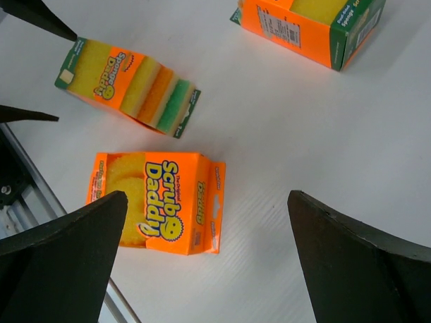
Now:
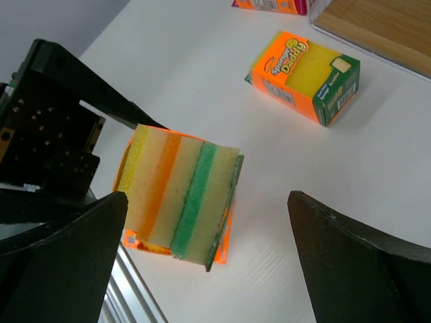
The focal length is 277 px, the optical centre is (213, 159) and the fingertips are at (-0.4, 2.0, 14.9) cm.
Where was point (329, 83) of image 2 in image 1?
[353, 3]
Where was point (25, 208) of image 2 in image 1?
out of view
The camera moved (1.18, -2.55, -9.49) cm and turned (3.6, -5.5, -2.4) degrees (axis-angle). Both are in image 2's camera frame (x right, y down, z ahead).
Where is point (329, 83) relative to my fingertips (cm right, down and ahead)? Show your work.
In image 1: (353, 3)
Lens distortion: small
With the camera's turn undone = (353, 3) rotated by (-3.6, 5.5, 2.4) degrees = (389, 24)
Shift in x = 389 - 329 = 60 px
Pixels from centre = 389 - 213 = 176 px
Depth = (focal length × move right - pixels from centre × move ahead) / shift = (277 × 1.18 - 176 × (-9.49)) / 60 = (326.86 - (-1670.24)) / 60 = 1997.1 / 60 = 33.3 cm
Right of the camera ≈ 14.1 cm
Down from the camera ≈ -9.2 cm
From the fingertips = (right, down, depth) - fingertips = (14.1, -9.2, 33.3) - (-0.4, 2.0, 14.9) = (14.5, -11.2, 18.4) cm
Would the fingertips close on that exact spot? no
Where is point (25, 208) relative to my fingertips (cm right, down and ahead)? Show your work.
In image 1: out of view, so can't triangulate
Estimated depth ≈ 17.6 cm
Right of the camera ≈ -12.1 cm
Down from the camera ≈ 3.1 cm
From the fingertips = (right, down, depth) - fingertips = (-12.1, 3.1, 17.6) - (-0.4, 2.0, 14.9) = (-11.7, 1.1, 2.7) cm
Would the fingertips close on that exact spot? no
